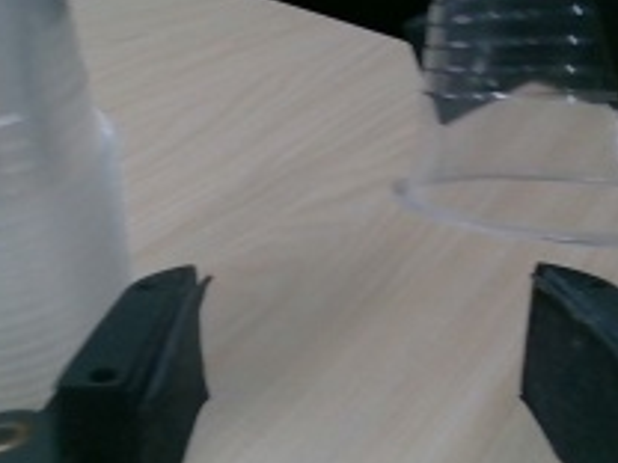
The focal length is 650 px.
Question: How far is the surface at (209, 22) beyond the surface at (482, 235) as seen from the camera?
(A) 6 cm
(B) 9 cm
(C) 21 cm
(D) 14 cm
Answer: (C) 21 cm

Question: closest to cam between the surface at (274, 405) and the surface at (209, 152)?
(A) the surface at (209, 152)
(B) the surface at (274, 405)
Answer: (B) the surface at (274, 405)

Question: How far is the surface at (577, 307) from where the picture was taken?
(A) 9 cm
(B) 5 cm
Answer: (A) 9 cm

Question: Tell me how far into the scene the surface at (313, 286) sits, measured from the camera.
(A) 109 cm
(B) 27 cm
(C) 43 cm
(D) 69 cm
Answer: (B) 27 cm

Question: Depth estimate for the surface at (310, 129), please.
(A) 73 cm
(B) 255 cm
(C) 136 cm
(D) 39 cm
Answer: (D) 39 cm

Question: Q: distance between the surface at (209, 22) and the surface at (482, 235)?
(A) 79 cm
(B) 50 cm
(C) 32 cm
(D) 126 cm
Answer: (C) 32 cm

